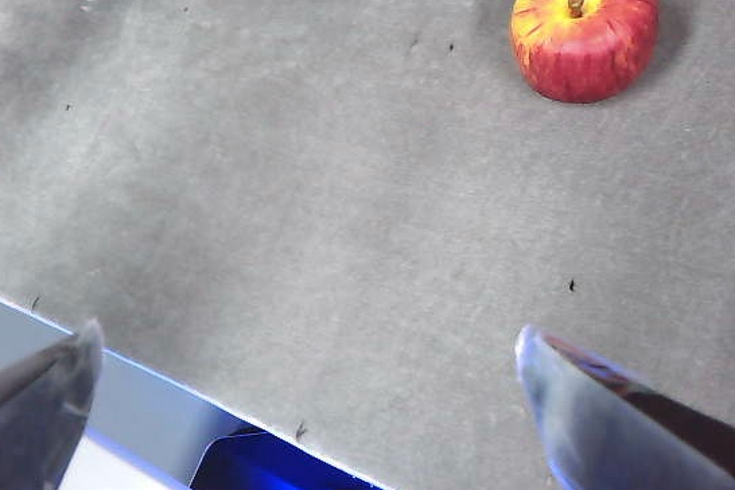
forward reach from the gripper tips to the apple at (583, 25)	188 millimeters
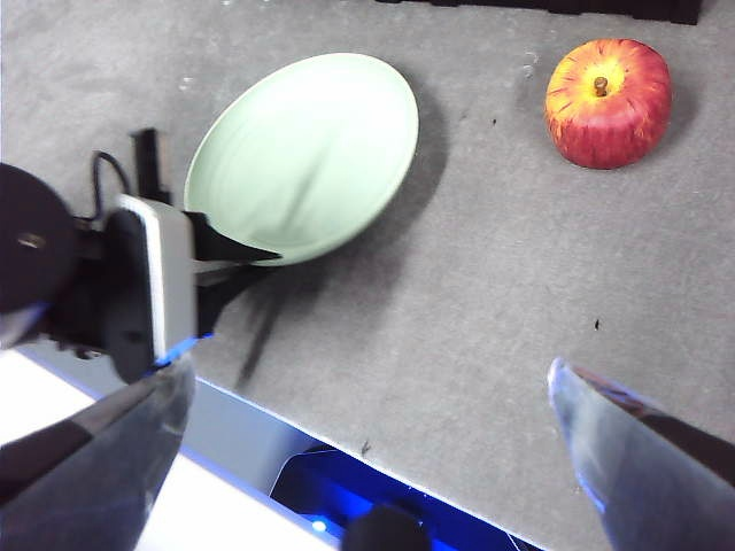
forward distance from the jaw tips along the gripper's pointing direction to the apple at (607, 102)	187 millimeters
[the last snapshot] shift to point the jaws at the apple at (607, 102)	right by 128 millimeters; up by 57 millimeters
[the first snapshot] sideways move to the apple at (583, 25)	right by 127 millimeters
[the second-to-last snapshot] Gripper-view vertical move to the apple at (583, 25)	up
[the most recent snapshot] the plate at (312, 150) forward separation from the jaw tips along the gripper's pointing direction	324 millimeters
